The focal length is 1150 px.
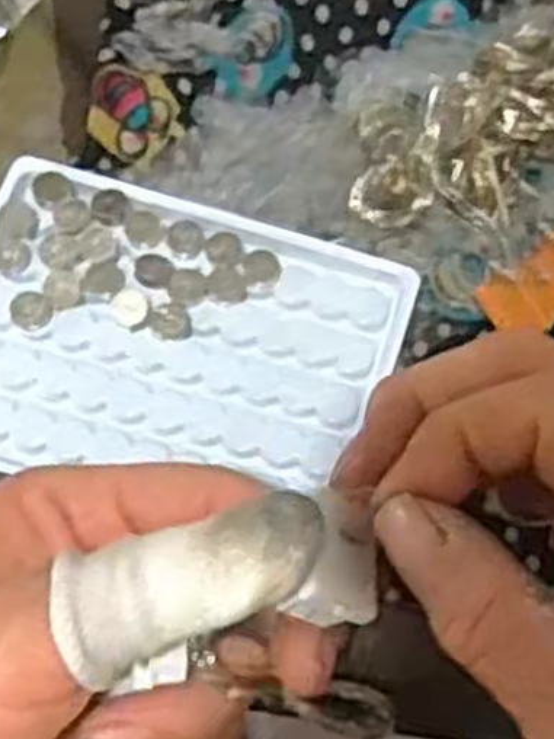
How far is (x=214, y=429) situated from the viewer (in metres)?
0.336

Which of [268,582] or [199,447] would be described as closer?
[268,582]

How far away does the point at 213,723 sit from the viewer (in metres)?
0.264

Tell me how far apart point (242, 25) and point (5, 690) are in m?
0.232

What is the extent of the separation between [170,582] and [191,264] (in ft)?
0.446

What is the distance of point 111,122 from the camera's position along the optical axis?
364 mm

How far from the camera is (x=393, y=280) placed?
1.146 ft

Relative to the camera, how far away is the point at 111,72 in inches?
14.52

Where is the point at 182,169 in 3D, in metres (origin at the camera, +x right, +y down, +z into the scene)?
(-0.030, -0.063, 0.365)

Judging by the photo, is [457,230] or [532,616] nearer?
[532,616]

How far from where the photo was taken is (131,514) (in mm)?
268

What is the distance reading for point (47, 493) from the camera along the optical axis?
0.269m

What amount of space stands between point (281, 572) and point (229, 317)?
0.411ft

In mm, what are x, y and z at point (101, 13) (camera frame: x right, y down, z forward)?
(-58, -118, 384)

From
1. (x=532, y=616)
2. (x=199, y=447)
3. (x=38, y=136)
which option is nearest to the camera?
(x=532, y=616)

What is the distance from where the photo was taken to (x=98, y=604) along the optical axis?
0.762 ft

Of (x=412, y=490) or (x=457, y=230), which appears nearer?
(x=412, y=490)

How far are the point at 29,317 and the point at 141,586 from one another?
5.24 inches

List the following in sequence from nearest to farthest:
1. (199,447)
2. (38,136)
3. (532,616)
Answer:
(532,616) → (199,447) → (38,136)

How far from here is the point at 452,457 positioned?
23.6cm

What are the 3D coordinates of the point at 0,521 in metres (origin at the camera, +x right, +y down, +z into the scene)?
(-0.061, 0.033, 0.262)

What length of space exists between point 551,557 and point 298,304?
4.75 inches

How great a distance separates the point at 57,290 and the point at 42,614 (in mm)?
136
